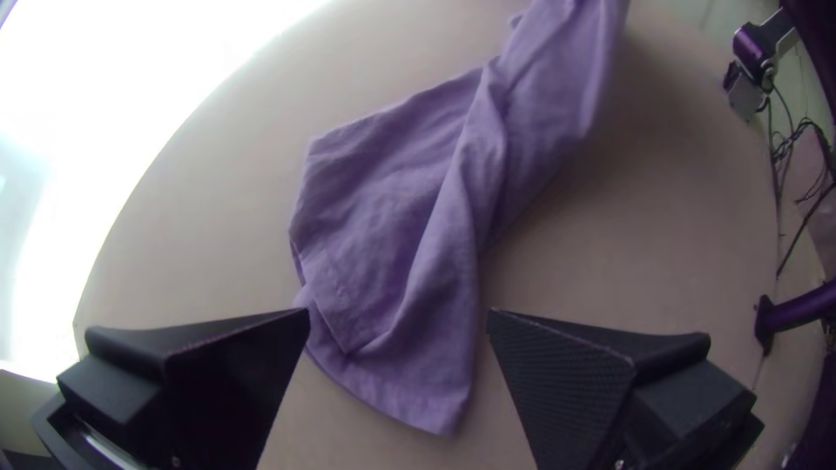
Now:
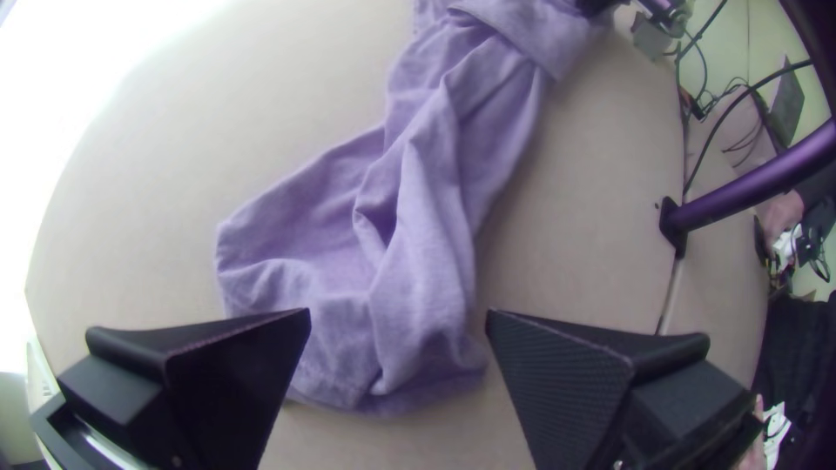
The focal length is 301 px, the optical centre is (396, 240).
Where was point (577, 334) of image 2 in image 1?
on the gripper
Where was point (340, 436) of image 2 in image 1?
out of view
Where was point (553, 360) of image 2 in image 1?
on the gripper
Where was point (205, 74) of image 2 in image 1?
[283, 137]
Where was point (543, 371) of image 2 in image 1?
on the gripper
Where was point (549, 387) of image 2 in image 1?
on the gripper
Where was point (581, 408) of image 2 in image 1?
on the gripper
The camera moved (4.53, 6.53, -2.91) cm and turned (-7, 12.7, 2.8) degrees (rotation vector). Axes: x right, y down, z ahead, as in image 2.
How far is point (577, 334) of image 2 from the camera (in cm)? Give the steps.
In image 1: it moves with the camera, so can't triangulate
Estimated depth ≈ 5.9 cm
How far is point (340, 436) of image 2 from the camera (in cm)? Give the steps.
In image 1: out of view, so can't triangulate
Estimated depth ≈ 17.6 cm
